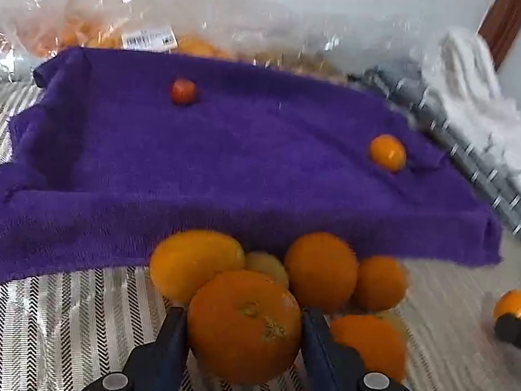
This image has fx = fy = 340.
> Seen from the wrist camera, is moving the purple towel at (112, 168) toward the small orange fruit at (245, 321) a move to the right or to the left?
right
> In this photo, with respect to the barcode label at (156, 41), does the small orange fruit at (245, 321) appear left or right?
right
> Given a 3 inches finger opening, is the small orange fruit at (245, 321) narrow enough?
yes
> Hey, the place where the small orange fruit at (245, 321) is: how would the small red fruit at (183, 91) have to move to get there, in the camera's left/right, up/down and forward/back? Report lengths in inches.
right: 2.0 inches, down: 5.6 inches, back: 6.3 inches
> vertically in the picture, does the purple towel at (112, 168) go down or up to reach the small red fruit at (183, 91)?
up
